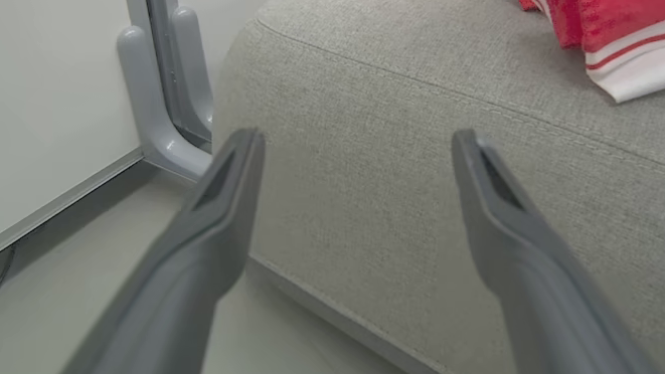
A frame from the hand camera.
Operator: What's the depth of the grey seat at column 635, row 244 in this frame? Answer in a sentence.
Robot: The grey seat at column 635, row 244 sits 24.9 centimeters from the camera.
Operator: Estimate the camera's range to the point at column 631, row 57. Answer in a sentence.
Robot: The estimated depth of the point at column 631, row 57 from the camera is 25.3 centimeters.
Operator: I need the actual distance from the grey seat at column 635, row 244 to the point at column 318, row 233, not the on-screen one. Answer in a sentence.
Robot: A string stretched from the grey seat at column 635, row 244 to the point at column 318, row 233 would measure 22.4 centimeters.
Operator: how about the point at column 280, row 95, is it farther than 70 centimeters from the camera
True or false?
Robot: false
